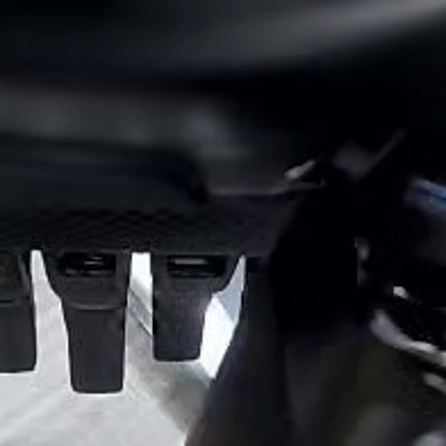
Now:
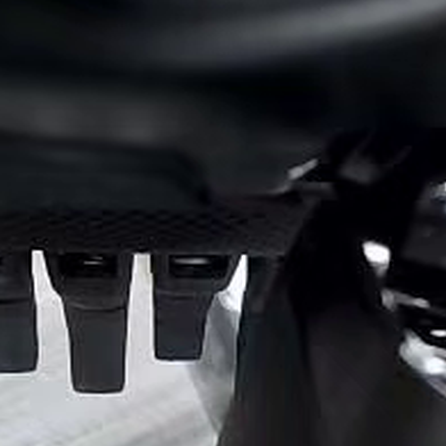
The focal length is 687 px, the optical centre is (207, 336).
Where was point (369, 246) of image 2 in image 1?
moved
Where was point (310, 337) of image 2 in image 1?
on the gripper
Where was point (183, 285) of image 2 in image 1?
on the gripper
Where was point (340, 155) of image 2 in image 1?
on the gripper
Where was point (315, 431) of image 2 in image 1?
on the gripper
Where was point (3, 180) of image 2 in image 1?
on the gripper
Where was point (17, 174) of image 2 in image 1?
on the gripper
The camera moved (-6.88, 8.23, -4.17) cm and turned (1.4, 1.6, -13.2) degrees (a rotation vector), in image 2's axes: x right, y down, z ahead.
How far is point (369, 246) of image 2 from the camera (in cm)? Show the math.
Same point in image 1: it moved, so can't triangulate
Depth ≈ 7.1 cm
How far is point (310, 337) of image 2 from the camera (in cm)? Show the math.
Same point in image 1: it moves with the camera, so can't triangulate
Depth ≈ 7.0 cm
